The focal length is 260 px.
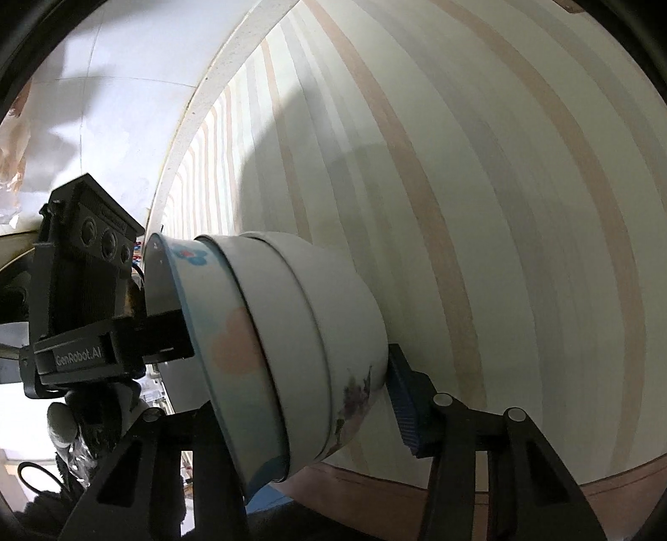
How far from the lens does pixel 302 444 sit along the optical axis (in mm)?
71

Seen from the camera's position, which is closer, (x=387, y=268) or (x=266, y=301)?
(x=266, y=301)

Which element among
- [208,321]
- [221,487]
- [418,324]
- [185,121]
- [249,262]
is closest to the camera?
[221,487]

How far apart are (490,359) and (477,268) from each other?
0.139 ft

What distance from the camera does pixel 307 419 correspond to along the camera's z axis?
0.072m

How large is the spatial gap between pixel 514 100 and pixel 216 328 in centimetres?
15.3

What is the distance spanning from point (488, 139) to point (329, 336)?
4.41 inches

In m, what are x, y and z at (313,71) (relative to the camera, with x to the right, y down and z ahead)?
(-0.017, -0.171, 0.174)

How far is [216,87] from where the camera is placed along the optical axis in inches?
11.86

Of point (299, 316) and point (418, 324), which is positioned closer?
point (299, 316)

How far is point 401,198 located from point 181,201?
1.575 feet

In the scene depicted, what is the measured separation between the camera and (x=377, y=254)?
0.470 feet

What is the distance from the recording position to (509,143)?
0.286ft

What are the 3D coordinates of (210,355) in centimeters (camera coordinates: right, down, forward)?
(-3.1, 2.1, 5.8)

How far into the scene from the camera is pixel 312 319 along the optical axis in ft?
0.271

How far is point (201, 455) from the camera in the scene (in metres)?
0.048

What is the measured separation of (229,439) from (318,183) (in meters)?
0.160

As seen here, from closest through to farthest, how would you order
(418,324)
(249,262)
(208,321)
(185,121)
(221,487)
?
(221,487)
(208,321)
(249,262)
(418,324)
(185,121)

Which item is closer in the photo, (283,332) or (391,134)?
(283,332)

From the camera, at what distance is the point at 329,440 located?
0.080 meters

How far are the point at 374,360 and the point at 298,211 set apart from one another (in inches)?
5.04

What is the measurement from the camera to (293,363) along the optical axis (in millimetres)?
73

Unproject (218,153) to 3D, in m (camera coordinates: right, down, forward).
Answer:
(-0.157, -0.162, 0.306)
